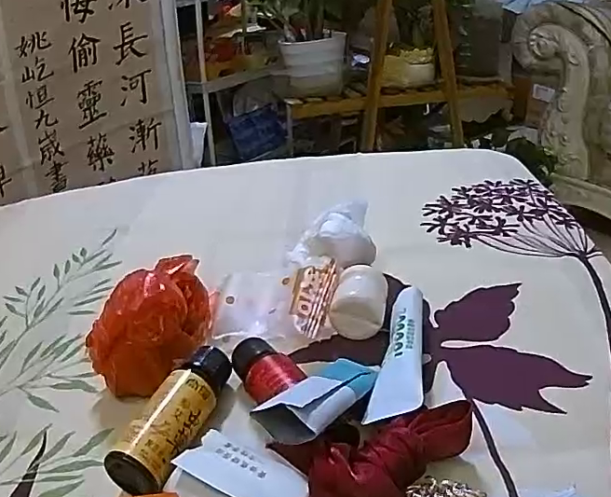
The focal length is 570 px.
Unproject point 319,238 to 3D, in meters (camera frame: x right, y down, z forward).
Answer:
(0.007, -0.005, 0.293)

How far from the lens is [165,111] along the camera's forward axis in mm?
1120

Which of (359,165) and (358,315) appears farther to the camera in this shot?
(359,165)

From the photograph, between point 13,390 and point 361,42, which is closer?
point 13,390

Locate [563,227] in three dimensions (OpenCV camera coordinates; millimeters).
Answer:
(167, -18, 348)

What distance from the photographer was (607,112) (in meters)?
1.407

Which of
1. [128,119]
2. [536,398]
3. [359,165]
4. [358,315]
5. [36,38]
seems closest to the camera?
[536,398]

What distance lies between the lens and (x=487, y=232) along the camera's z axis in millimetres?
351

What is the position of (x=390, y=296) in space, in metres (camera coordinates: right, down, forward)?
(0.045, 0.025, 0.297)

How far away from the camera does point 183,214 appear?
424 mm

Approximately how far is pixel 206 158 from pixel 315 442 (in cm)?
128.7

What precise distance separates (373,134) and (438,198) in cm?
91.8

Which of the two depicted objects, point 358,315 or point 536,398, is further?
point 358,315

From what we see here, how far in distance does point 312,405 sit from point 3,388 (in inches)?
7.52

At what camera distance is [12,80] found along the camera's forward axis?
34.95 inches

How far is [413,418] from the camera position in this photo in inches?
7.35

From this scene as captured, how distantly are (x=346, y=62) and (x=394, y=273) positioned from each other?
1.068m

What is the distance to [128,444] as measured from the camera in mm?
192

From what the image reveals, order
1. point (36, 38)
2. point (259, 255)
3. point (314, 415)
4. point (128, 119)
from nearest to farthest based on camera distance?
1. point (314, 415)
2. point (259, 255)
3. point (36, 38)
4. point (128, 119)

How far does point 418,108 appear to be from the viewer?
137.8cm

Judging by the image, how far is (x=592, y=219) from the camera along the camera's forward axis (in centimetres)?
167.4

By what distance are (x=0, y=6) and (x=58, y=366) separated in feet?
2.755

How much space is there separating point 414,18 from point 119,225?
105.2 centimetres
